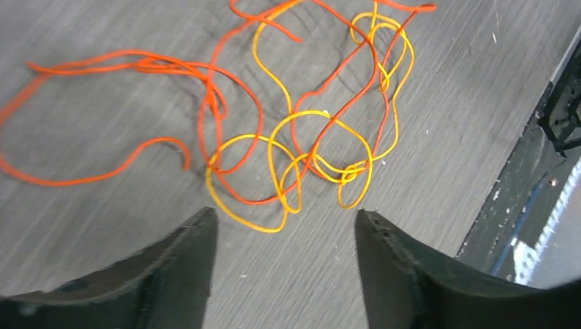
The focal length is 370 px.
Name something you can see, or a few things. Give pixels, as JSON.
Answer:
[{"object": "cables", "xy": [290, 115]}, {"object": "thin orange wire", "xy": [68, 70]}, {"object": "thin yellow wire", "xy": [372, 31]}]

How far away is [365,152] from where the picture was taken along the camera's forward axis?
260 mm

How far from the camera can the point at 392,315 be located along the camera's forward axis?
94 mm

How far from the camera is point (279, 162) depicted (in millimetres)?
227

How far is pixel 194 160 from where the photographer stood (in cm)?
20.1

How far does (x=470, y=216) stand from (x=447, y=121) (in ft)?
0.313

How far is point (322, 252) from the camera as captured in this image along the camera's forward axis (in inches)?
9.93

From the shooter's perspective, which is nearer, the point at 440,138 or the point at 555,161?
the point at 440,138

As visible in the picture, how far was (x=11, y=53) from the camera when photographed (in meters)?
0.158

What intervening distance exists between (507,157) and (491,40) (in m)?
0.112

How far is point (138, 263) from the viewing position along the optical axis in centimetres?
8.8

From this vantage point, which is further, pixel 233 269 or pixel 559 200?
pixel 559 200

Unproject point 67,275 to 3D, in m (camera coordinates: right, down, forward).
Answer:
(-0.108, 0.054, 0.178)

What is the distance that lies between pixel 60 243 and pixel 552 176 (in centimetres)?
44.7

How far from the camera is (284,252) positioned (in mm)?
237

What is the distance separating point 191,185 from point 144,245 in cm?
3.9

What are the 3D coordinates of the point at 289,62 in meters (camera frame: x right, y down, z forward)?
(-0.001, -0.061, 0.222)
